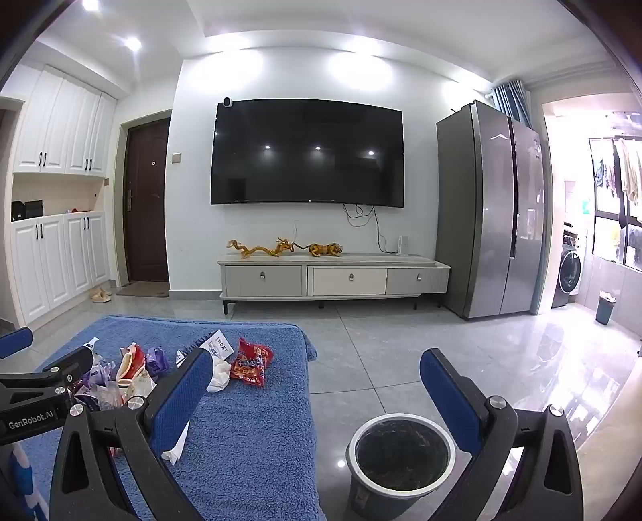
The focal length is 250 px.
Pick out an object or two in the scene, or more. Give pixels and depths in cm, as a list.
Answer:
- bin (399,457): 51.6 cm
- rug (249,440): 25.3 cm
- red snack wrapper (250,362): 37.8 cm

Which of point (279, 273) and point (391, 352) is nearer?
point (391, 352)

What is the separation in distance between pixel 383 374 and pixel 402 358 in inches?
7.74

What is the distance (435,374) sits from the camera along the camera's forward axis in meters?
0.095

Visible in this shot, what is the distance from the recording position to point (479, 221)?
1442 millimetres

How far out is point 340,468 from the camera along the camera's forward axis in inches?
23.55

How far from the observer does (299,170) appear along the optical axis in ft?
5.682

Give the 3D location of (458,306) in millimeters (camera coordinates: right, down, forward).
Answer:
(1118, 215, 1722)

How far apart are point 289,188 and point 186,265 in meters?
1.069

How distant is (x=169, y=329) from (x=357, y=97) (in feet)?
7.009

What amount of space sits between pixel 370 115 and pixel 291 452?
214.2 cm

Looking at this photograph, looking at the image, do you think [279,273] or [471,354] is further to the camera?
[279,273]

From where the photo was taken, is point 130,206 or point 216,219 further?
point 130,206

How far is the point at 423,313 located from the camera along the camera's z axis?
1818 millimetres

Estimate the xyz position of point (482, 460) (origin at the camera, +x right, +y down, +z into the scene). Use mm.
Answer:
(47, 51, 43)

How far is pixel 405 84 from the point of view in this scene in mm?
1639

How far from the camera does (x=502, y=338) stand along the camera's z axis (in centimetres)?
135.5

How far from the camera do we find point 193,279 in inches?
75.72
